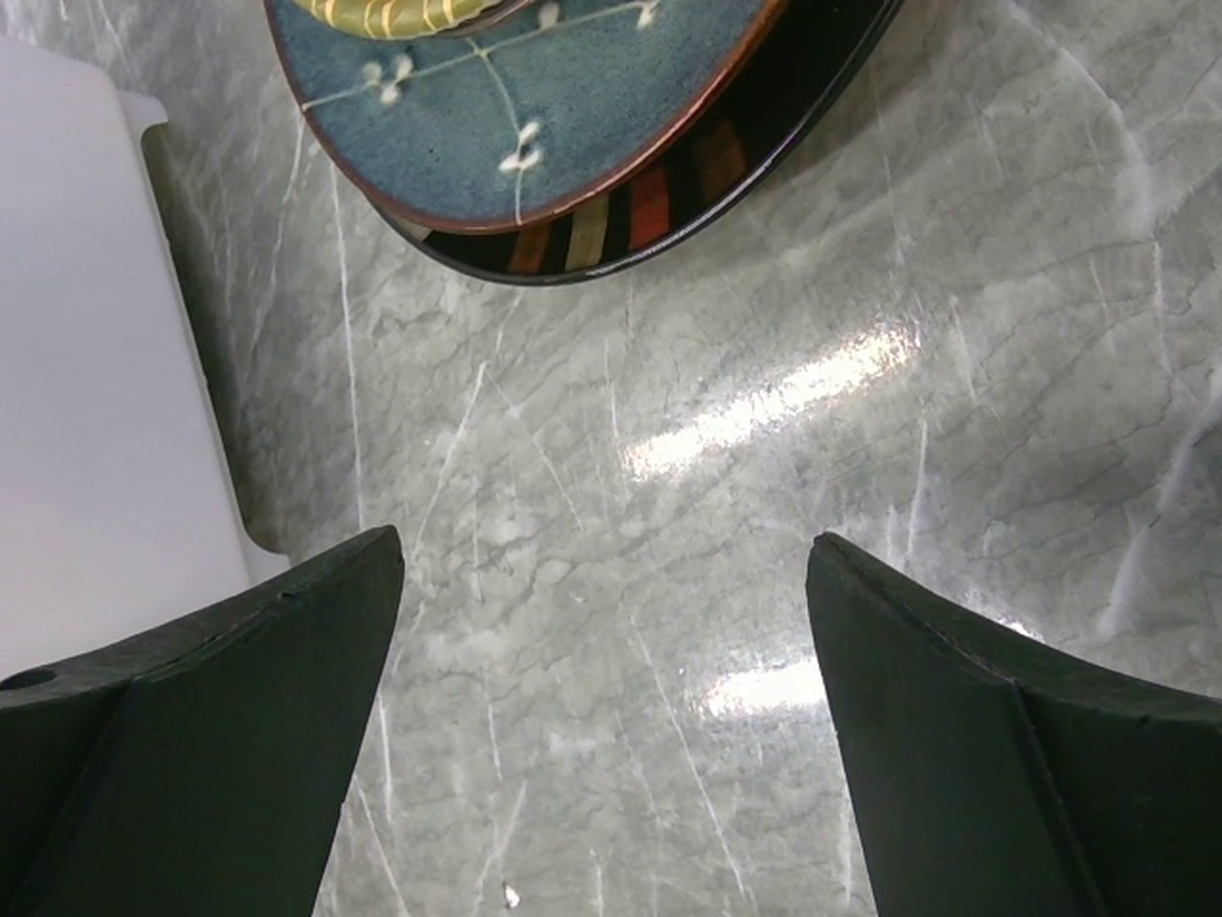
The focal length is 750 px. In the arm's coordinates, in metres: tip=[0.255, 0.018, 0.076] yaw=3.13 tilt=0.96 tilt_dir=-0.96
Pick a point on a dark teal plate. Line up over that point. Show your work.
Dark teal plate: at (485, 132)
Spot straight below the gripper: (770, 495)
Offset right in the image ≈ -0.066 m
Offset up in the image ≈ 0.095 m
Image right, in the arm's axes = (cos(yaw), sin(yaw)) = (cos(3.13), sin(3.13)) = (-1.000, 0.012)
Image up, in the arm's axes = (-sin(yaw), cos(yaw)) = (-0.012, -1.000)
Move = offset right × image right + offset up × image up = -0.066 × (-1.000, 0.012) + 0.095 × (-0.012, -1.000) = (0.065, -0.096) m
Goal = tip + move = (0.255, 0.018) + (0.065, -0.096) = (0.320, -0.078) m
Length of the move = √(0.065² + (-0.096)²) = 0.116 m
Lined up to begin with (within 0.02 m)? 0.116 ≥ 0.02, so no
